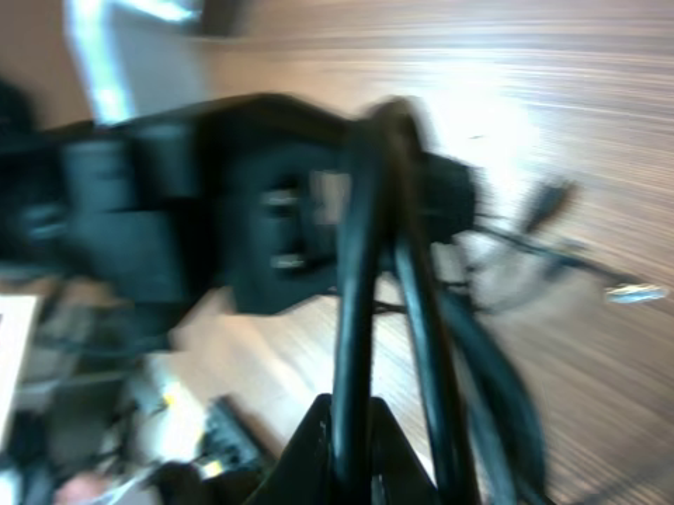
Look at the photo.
Question: Along the viewing direction, how far away is the spot at pixel <438, 25>? Answer in centimeters. A rough figure will do.
Answer: 45

Question: Camera-to-spot at pixel <486, 61> range? Answer in centimeters. A rough figure will do.
Answer: 41

Question: Can you tell how far the spot at pixel <431, 101> is from the camera? Answer in centimeters. A rough figure will do.
Answer: 45

